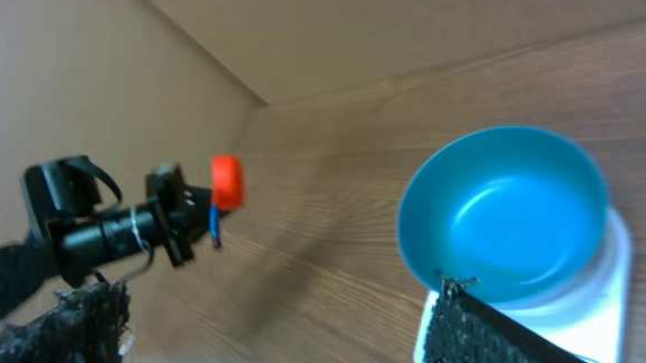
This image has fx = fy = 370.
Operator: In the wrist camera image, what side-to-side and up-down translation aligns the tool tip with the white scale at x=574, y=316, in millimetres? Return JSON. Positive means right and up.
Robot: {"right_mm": 234, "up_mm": -158}
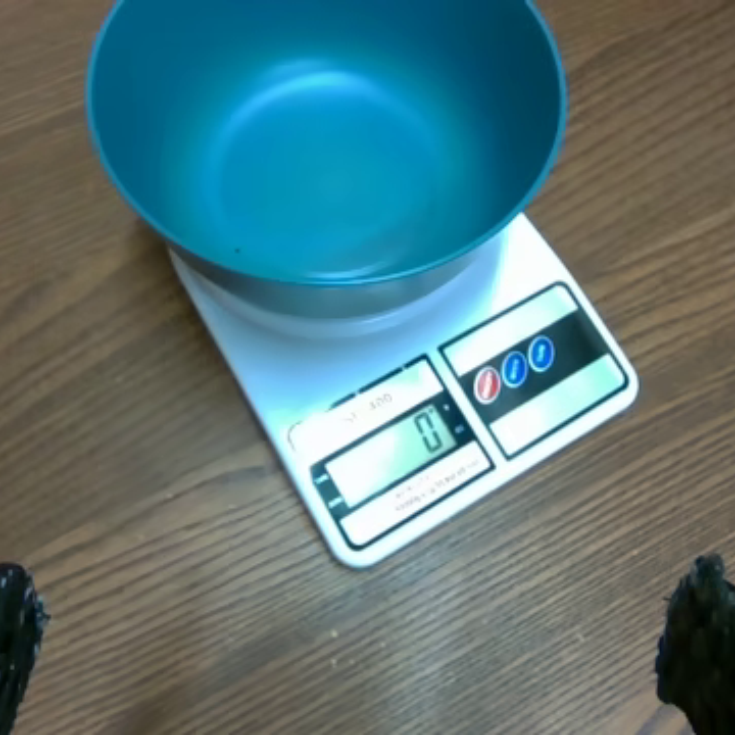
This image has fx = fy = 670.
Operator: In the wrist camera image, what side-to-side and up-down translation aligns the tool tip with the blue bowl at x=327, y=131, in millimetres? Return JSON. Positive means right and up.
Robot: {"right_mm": -16, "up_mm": 37}
